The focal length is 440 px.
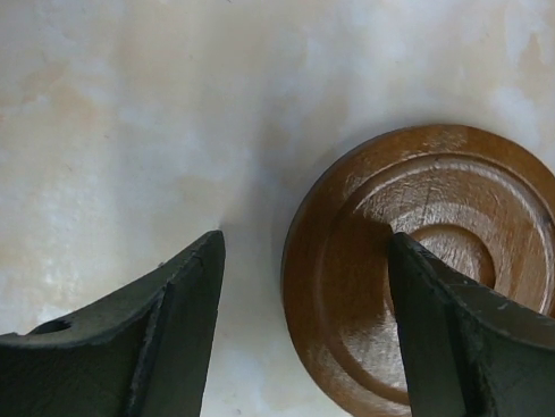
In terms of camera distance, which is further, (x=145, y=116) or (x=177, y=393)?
(x=145, y=116)

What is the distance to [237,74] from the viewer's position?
0.486ft

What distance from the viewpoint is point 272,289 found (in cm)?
15.8

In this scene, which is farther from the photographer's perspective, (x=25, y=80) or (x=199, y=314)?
(x=25, y=80)

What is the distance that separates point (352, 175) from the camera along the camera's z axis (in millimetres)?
146

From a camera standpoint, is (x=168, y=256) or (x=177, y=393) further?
(x=168, y=256)

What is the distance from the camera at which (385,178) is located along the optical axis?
0.146 m

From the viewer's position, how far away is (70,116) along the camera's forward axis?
14.7 centimetres

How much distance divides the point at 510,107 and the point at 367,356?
4.03 inches

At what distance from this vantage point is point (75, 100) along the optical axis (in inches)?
5.78

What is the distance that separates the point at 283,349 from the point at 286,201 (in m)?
0.053

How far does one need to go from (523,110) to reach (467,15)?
4.0cm

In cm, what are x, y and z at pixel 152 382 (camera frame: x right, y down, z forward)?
(-2.4, 3.3, 8.8)

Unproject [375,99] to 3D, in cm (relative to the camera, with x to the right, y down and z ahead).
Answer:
(3.4, -3.8, 15.1)

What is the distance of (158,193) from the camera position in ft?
0.499

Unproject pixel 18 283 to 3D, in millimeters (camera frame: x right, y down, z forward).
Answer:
(-87, 25, 154)

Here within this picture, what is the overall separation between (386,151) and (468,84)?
4.1 centimetres

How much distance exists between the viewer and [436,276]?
10.1 centimetres

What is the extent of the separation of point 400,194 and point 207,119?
70 mm

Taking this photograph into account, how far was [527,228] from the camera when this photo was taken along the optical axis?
14.9 centimetres
